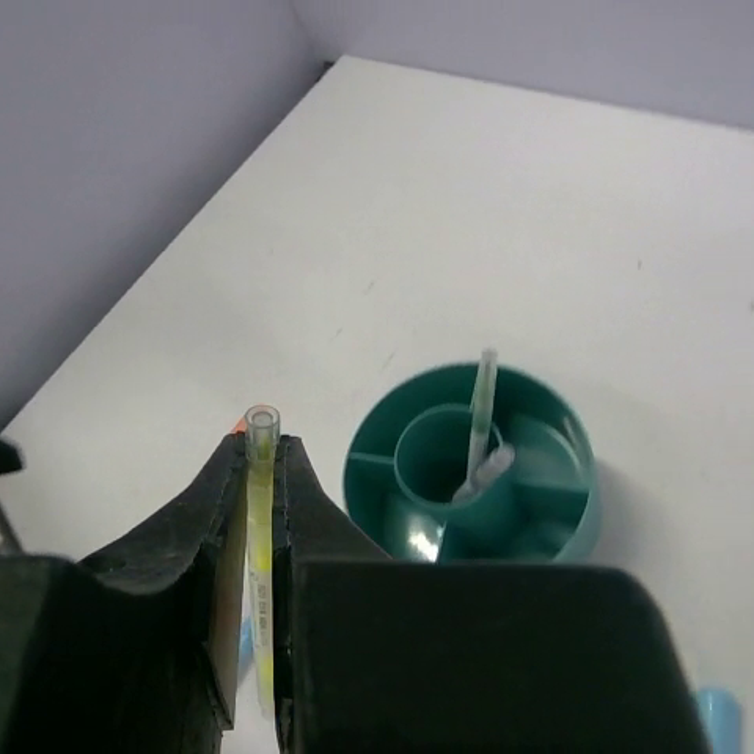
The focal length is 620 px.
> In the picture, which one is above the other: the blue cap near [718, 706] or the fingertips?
the fingertips
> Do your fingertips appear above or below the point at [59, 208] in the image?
below
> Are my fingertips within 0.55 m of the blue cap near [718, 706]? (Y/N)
Y
